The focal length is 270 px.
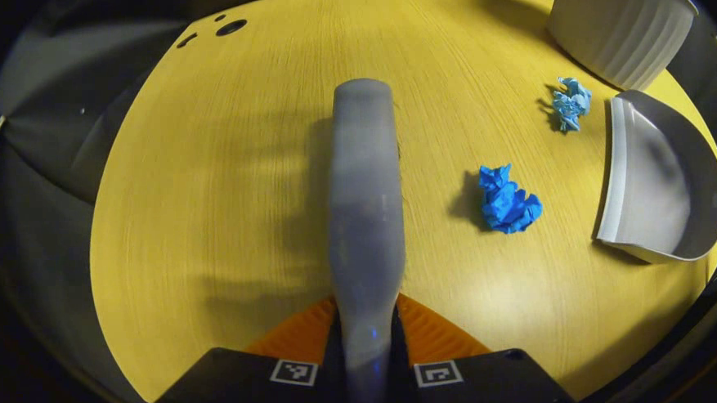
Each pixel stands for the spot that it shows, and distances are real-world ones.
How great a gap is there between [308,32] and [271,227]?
0.903ft

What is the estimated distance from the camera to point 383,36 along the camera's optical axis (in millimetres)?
245

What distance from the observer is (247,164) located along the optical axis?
0.644 feet

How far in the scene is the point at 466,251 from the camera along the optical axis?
0.160m

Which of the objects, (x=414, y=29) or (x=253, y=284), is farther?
(x=414, y=29)

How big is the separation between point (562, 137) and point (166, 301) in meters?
0.384

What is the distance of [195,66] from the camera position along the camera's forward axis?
0.861 feet

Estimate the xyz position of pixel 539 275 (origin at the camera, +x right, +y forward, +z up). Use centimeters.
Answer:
(12.6, 14.7, -6.3)

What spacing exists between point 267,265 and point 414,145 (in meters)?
0.145

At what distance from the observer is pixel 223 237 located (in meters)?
0.176

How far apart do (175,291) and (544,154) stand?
0.332 meters

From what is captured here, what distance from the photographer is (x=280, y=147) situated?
199 millimetres

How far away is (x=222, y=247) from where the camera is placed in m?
0.173

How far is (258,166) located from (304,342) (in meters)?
0.151

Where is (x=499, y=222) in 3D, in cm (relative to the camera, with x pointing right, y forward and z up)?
(9.3, 15.4, -1.8)

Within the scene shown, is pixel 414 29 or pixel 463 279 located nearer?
pixel 463 279

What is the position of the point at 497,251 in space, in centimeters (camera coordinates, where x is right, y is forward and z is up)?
(9.3, 15.7, -4.0)

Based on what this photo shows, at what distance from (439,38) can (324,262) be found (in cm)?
29.3

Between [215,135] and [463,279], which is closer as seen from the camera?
[463,279]

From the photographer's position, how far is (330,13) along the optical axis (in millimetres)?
279

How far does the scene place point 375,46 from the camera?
23.8 centimetres
